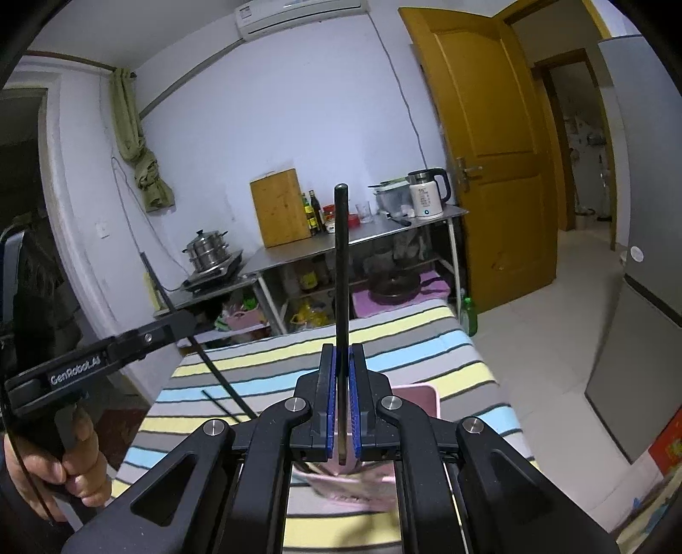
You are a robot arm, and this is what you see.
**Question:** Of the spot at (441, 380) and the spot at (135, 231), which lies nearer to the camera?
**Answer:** I'd say the spot at (441, 380).

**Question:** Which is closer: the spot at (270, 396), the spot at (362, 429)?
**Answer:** The spot at (362, 429).

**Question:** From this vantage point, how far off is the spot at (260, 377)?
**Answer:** Maybe 53.5 cm.

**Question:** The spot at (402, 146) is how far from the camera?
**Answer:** I'd say 144.6 cm.

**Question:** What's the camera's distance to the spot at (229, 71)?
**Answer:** Roughly 117.5 cm from the viewpoint.

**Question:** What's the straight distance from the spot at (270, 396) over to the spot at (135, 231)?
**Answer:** It comes to 145.4 cm.

